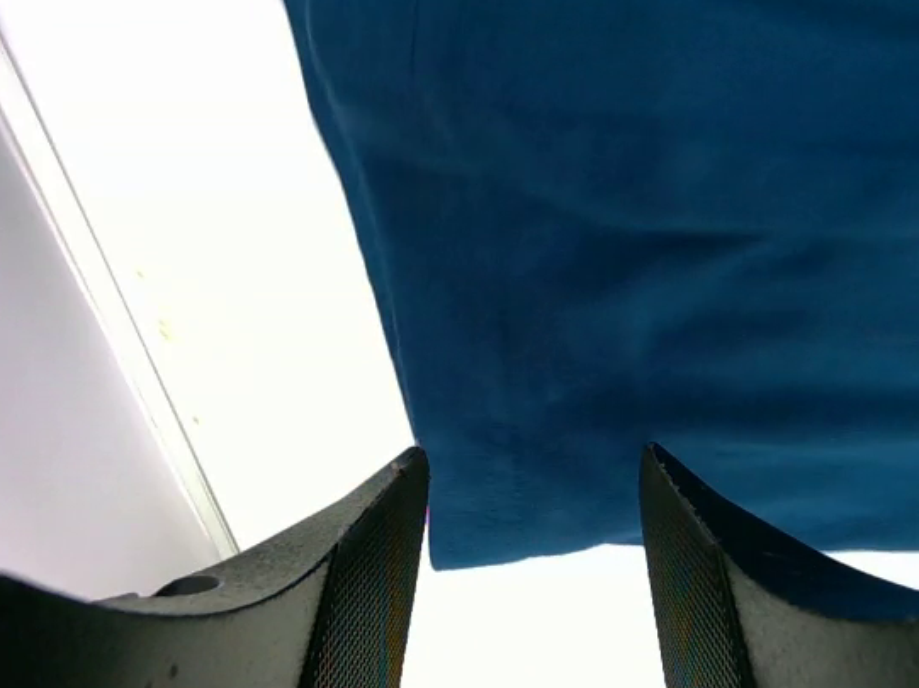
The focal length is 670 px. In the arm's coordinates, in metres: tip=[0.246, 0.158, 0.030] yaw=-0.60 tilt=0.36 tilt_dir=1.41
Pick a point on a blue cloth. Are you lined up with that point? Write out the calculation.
Blue cloth: at (734, 216)
Going straight down, the gripper lands at: (537, 420)
Gap right in the picture: about 0.038 m
Gap up in the picture: about 0.054 m
Picture right, in the arm's axes = (cos(yaw), sin(yaw)) = (cos(-0.60), sin(-0.60)) = (0.825, -0.565)
Picture up, in the arm's axes = (-sin(yaw), cos(yaw)) = (0.565, 0.825)
Move = gap right * picture right + gap up * picture up = 0.038 * (0.825, -0.565) + 0.054 * (0.565, 0.825) = (0.062, 0.023) m
Goal = tip + move = (0.246, 0.158) + (0.062, 0.023) = (0.308, 0.181) m
Distance to move = sqrt(0.062^2 + 0.023^2) = 0.066 m
Lined up (within 0.02 m)? 0.066 >= 0.02, so no
